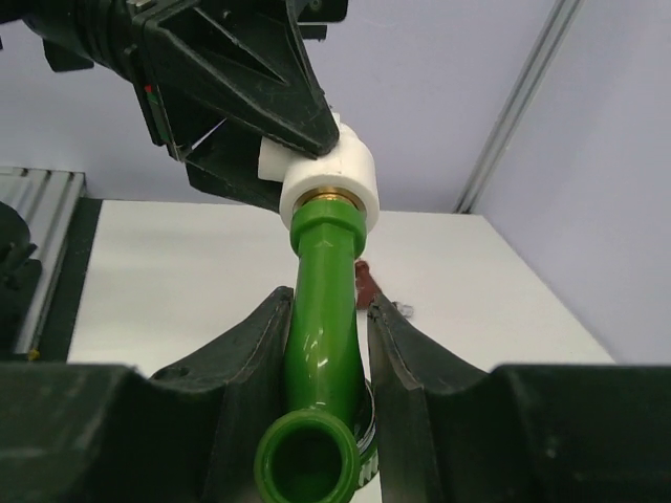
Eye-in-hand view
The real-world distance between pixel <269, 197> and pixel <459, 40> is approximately 61.4 cm.
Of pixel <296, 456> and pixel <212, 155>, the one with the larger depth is pixel <212, 155>.
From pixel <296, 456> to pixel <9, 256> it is 36.9 cm.
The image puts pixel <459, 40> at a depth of 65.8 cm.
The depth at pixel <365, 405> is 11.1 cm.
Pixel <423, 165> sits 80.1 cm from the camera.
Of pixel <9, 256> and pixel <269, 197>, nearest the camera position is pixel <269, 197>.
